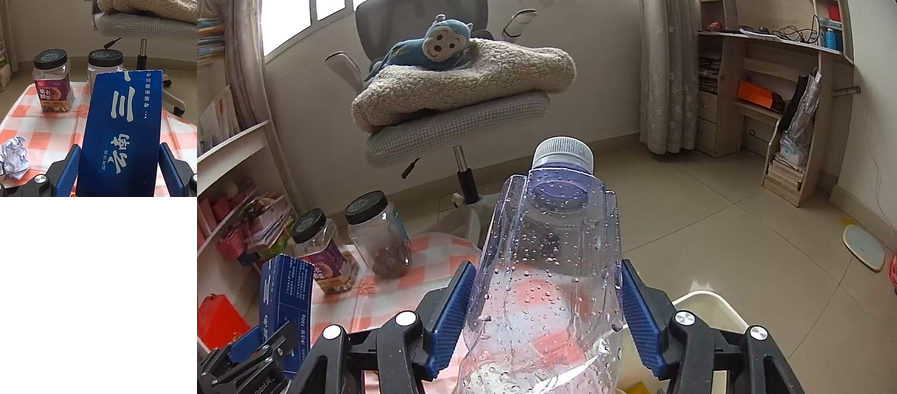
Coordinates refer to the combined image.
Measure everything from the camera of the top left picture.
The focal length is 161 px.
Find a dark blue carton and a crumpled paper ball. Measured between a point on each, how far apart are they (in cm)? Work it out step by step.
Dark blue carton: at (120, 133), depth ~ 11.1 cm
Crumpled paper ball: at (15, 156), depth ~ 26.5 cm
Difference across the image ~ 22.8 cm
Depth difference = 26.5 - 11.1 = 15.4 cm
Straight-line distance = sqrt(difference across the image**2 + depth difference**2) = sqrt(22.8**2 + 15.4**2) = 27.5 cm
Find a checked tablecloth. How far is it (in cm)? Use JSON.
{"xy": [50, 133], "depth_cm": 39.0}
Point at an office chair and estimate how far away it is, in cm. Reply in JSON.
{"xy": [149, 23], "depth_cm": 44.8}
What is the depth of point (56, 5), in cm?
96.1
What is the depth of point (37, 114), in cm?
44.3
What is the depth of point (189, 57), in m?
1.306
